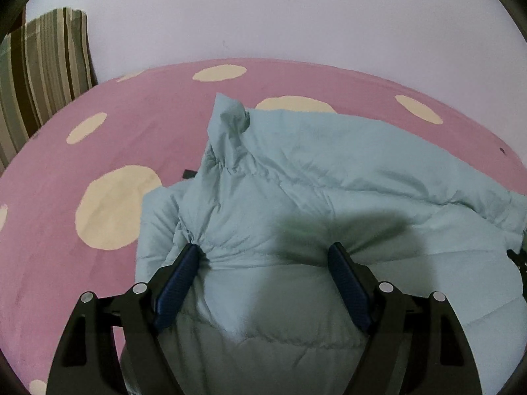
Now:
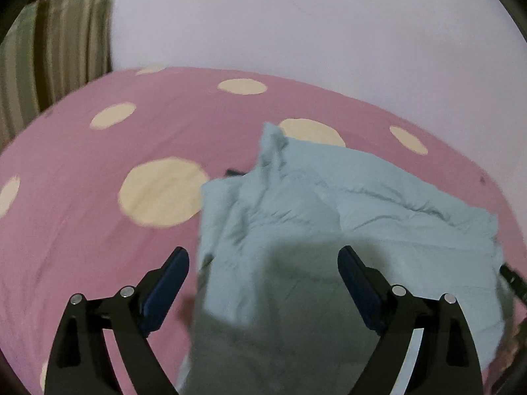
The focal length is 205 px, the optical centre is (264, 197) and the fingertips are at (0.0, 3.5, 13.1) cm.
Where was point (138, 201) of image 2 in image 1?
[91, 221]
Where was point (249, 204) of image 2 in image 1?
[191, 218]
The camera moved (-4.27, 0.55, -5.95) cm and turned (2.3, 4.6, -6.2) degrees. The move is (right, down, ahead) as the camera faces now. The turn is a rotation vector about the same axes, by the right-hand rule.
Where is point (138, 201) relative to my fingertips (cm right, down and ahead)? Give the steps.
Match in image 1: (91, 221)
Lens distortion: too large to triangulate
Depth ≈ 18.8 cm
Right of the camera ≈ -13.4 cm
Down from the camera ≈ 0.5 cm
Offset = (right, down, depth) − fingertips = (-13.4, 0.5, 18.8) − (0.0, 3.5, 13.1) = (-13.4, -3.0, 5.7) cm
Would the fingertips close on that exact spot? no
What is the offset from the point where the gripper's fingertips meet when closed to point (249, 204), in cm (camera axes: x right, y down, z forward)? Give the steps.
Match in image 1: (191, 218)
Lens distortion: small
With the camera's turn undone = (191, 218) rotated by (-2.3, -4.6, 6.2) degrees = (169, 218)
Parallax in x = 169 − 249 = -80 px
Pixels from centre = 169 − 264 = -95 px
Depth = (focal length × move right − pixels from centre × move ahead) ÷ parallax = (205 × (-4.27) − (-95) × (-5.95)) ÷ (-80) = (-875.35 − 565.25) ÷ (-80) = -1440.6 ÷ (-80) = 18.0 cm
Right of the camera = (x − centre x) × depth ÷ focal length = (249 − 264) × 18.0 ÷ 205 = -1.3 cm
Down from the camera = (y − centre y) × depth ÷ focal length = (204 − 197) × 18.0 ÷ 205 = 0.6 cm
Offset = (right, down, depth) − fingertips = (-1.3, 0.6, 18.0) − (0.0, 3.5, 13.1) = (-1.3, -2.9, 4.9) cm
Would the fingertips close on that exact spot? no
